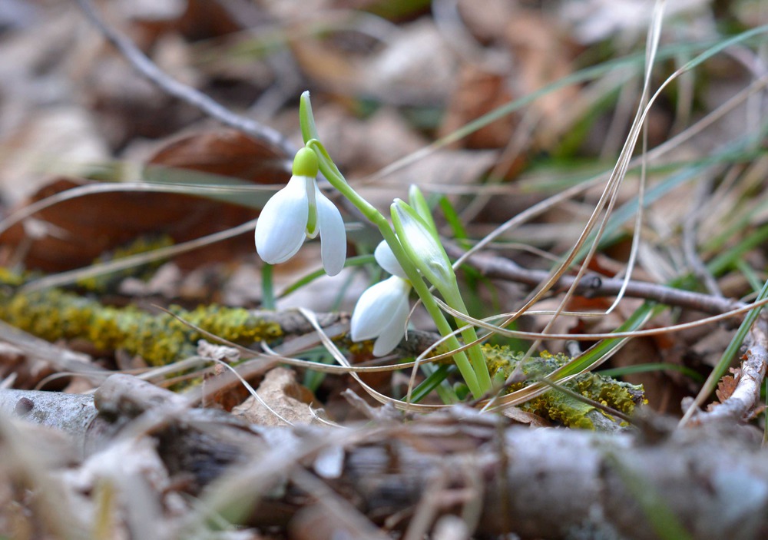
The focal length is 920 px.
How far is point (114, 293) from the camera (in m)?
0.316
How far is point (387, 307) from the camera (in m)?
0.199
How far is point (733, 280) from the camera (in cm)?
28.8
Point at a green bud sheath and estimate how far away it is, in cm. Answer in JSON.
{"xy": [422, 246], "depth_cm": 19.4}
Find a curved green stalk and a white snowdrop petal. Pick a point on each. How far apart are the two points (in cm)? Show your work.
Curved green stalk: pixel (403, 262), depth ≈ 19.4 cm
White snowdrop petal: pixel (330, 234), depth ≈ 19.5 cm
Gap in the image plane ≈ 1.6 cm
Depth gap = 19.5 - 19.4 = 0.1 cm
Straight-line distance = √(gap in the image plane² + depth gap²) = √(1.6² + 0.1²) = 1.6 cm
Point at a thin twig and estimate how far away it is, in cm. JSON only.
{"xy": [598, 285], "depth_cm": 24.1}
